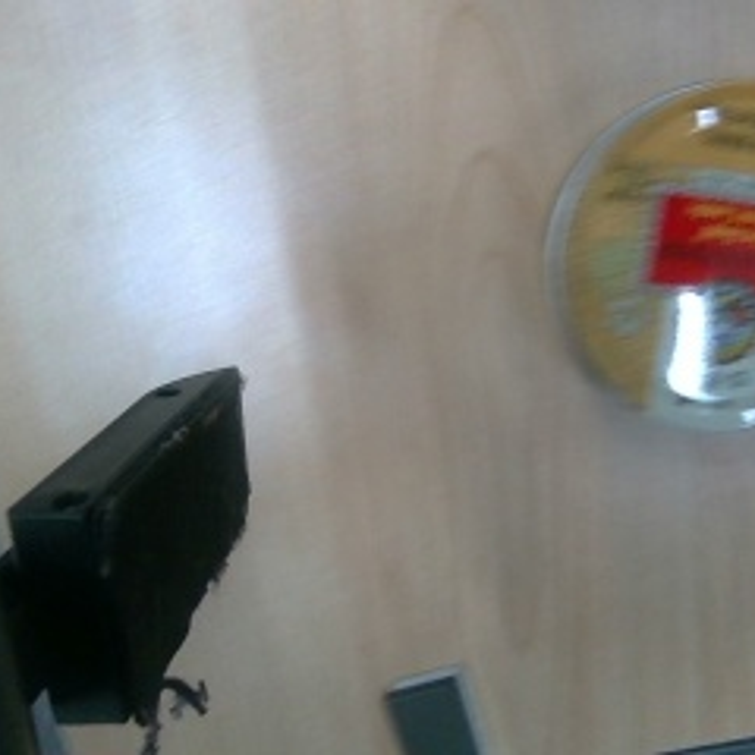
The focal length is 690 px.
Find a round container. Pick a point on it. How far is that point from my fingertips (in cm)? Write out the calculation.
Where the fingertips would meet: pixel (502, 416), depth ≈ 11.2 cm
Round container: pixel (725, 228), depth ≈ 13.1 cm
Ahead = object depth − fingertip depth = 13.1 − 11.2 = 1.9 cm
Right of the fingertips ≈ 4.4 cm
Down from the fingertips ≈ -3.5 cm
Total distance = √(ahead² + right² + down²) = √(1.9² + 4.4² + (-3.5)²) = 5.9 cm
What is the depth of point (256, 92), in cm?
14.1
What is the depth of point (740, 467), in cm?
17.4
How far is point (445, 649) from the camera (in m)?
0.180
